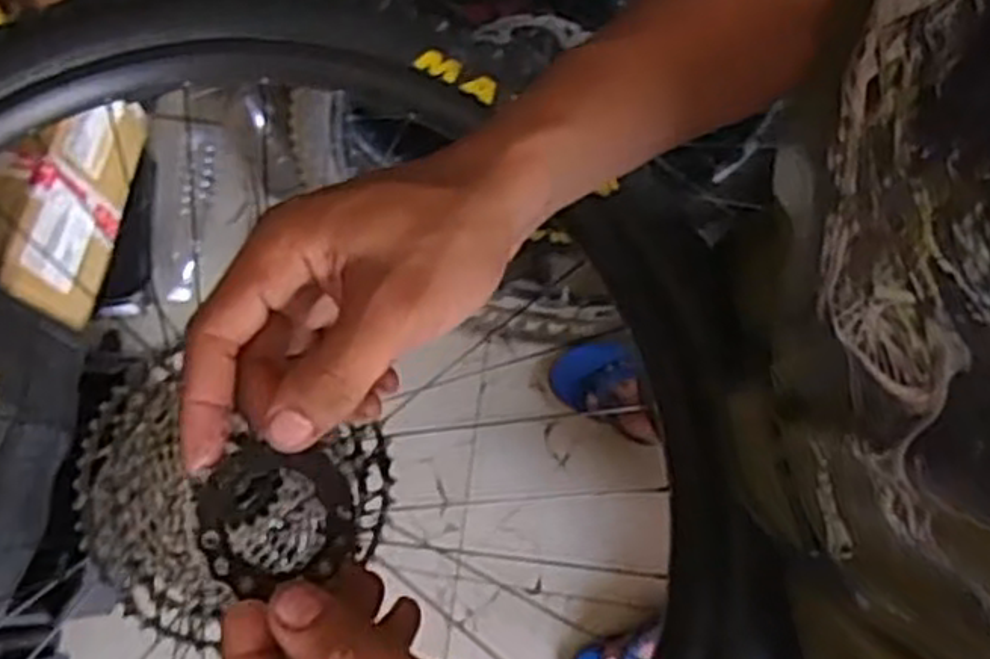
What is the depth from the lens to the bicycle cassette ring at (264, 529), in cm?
33.7
